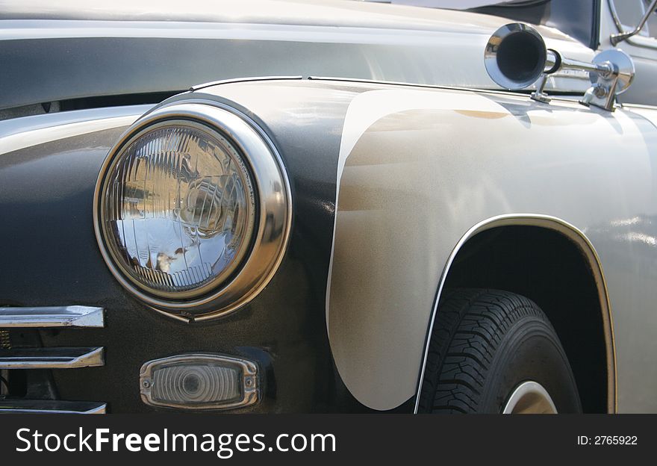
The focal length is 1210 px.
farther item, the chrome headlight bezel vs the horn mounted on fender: horn mounted on fender
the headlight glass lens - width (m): 0.19
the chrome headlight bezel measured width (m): 0.22
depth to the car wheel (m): 1.43
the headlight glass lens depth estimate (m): 1.27
